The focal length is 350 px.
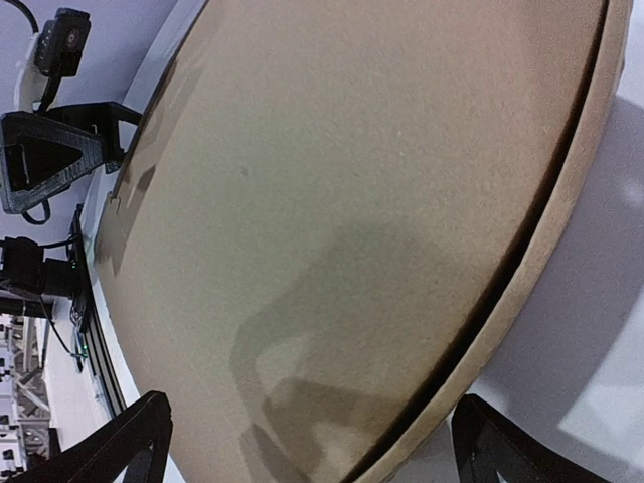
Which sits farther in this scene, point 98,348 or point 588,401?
point 98,348

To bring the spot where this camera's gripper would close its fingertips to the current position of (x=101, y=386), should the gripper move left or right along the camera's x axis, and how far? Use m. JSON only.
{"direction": "left", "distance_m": 0.283}

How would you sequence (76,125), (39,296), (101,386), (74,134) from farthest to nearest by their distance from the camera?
(39,296) > (101,386) > (76,125) > (74,134)

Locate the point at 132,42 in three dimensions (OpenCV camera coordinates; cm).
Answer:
(-34.4, -37.9, 51.8)

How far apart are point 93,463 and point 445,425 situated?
12.4 centimetres

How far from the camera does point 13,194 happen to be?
16.4cm

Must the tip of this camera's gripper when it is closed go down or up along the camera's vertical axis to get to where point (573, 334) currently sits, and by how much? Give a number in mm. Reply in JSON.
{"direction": "up", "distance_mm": 19}

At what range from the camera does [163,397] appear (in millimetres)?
92

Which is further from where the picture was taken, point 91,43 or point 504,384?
point 91,43

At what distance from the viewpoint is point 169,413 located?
9.5cm

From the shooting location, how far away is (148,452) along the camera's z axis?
79 millimetres

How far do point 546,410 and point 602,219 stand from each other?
0.072m

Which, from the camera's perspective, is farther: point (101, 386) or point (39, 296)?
point (39, 296)

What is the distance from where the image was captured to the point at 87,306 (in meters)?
0.436

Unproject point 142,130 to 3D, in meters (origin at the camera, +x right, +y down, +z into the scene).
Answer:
(-0.138, -0.091, 0.246)

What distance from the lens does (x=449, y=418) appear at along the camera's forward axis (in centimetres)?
11.9

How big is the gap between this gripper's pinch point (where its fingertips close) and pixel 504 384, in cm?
7.3

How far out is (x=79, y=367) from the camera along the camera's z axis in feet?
1.456

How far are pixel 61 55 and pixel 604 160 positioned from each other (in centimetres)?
33.3

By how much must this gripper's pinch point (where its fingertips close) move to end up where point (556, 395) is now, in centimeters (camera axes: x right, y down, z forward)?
(8.7, 0.3, 0.0)

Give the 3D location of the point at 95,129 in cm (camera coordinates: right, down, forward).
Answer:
(-19.8, -10.3, 25.9)

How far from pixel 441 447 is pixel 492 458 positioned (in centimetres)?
5.5

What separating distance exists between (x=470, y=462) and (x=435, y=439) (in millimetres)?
45

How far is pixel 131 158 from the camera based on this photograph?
25.1 cm

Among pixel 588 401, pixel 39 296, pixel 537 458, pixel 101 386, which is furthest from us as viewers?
pixel 39 296

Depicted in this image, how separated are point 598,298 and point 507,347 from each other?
3.9 centimetres

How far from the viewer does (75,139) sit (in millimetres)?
168
